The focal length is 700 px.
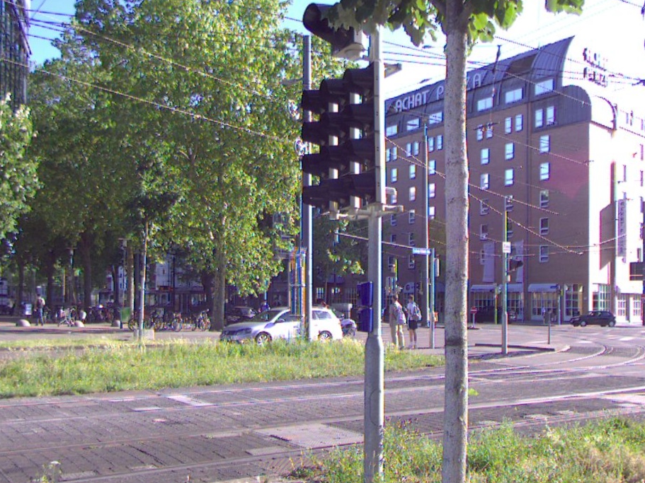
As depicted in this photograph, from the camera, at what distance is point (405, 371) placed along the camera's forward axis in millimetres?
15590

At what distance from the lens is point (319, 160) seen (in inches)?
231

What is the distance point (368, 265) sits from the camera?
587cm

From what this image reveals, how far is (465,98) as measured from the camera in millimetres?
3311

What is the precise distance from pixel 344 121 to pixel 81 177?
3622cm

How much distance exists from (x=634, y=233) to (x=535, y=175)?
44.0ft

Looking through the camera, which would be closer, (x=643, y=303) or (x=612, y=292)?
(x=612, y=292)

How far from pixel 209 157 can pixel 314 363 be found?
68.7 feet

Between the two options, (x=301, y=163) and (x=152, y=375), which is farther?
(x=152, y=375)

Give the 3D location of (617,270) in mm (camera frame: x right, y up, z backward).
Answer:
(30773, -3000, -74813)

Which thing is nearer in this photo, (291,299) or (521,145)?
(291,299)

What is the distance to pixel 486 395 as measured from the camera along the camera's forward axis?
39.2 ft

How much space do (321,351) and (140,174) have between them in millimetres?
12192

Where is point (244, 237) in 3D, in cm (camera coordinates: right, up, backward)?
(-424, 20, -3755)

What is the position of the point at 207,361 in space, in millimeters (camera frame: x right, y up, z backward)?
(-2800, -2785, -16621)

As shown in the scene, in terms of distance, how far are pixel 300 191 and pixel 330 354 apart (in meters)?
12.8

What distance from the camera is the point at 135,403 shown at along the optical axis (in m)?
10.3

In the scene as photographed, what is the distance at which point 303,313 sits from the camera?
2192 cm

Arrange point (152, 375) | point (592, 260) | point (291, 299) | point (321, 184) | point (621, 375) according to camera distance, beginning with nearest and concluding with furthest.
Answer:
point (321, 184) → point (152, 375) → point (621, 375) → point (291, 299) → point (592, 260)

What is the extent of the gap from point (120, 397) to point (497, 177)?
72.4 m

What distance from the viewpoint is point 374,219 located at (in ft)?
19.4

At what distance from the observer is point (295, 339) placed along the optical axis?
20324 mm

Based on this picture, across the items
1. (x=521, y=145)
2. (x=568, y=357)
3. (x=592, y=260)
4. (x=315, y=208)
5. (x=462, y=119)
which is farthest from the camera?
(x=521, y=145)
